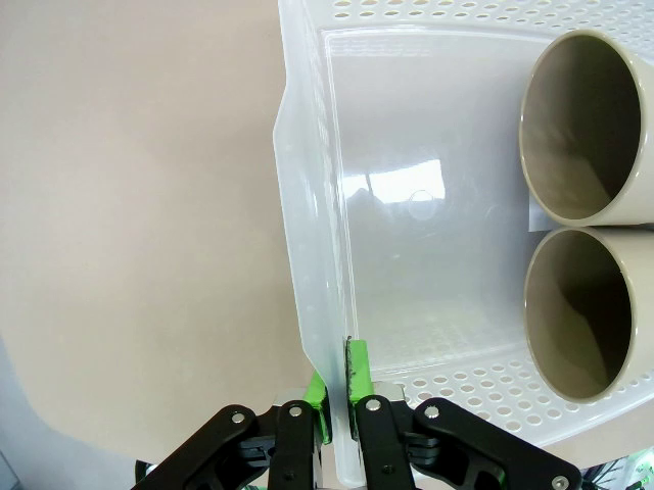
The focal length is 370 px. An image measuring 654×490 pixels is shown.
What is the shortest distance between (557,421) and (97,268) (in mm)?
337

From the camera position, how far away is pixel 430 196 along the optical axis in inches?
8.32

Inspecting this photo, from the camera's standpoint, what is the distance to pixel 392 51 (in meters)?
0.189

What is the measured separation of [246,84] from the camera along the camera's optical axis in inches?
8.25

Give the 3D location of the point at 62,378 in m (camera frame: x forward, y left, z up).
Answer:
(0.307, 0.282, -0.137)

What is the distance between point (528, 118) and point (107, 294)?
0.321m

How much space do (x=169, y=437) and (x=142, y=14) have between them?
0.361 metres

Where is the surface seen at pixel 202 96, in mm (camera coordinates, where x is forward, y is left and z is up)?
(215, 79, 98)

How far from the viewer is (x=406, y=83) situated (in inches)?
7.78

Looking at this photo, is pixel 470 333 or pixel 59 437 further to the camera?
pixel 59 437

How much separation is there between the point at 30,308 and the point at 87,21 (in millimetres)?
278

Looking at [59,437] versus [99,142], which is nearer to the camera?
[99,142]

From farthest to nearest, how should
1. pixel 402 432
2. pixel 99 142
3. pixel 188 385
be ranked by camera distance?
pixel 188 385 > pixel 99 142 > pixel 402 432

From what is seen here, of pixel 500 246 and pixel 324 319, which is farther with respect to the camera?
pixel 500 246

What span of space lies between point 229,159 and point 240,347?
133 mm

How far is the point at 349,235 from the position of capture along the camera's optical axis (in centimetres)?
22.3

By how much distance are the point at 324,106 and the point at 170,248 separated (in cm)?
14.3

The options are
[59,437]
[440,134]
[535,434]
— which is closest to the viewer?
[535,434]

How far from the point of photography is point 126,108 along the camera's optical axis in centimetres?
22.3

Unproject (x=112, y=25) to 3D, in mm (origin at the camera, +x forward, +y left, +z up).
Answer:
(207, 159, 167)

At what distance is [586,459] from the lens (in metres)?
0.250

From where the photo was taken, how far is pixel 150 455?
1.033 ft

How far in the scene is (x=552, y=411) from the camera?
16.5 centimetres
